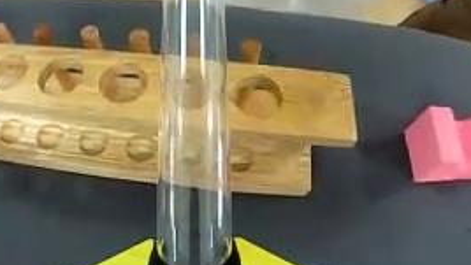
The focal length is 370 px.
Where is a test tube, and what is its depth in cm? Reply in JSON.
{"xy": [195, 225], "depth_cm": 9.6}
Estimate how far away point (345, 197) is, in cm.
22.5
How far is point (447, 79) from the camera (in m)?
0.278
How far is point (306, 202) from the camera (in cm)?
22.3
